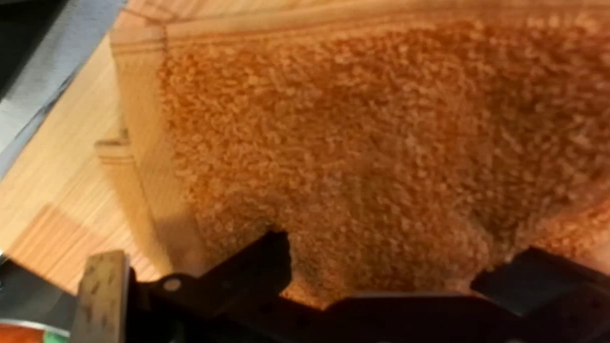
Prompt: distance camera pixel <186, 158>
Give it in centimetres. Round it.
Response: Around 12 cm.

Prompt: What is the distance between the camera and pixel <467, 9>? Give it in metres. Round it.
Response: Depth: 0.09 m.

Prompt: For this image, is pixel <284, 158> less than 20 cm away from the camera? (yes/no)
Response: Yes

